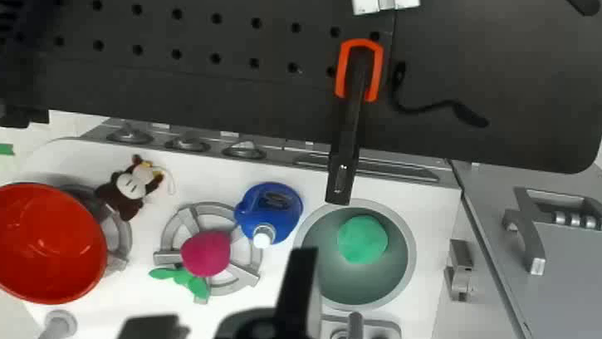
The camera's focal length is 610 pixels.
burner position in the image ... column 245, row 272
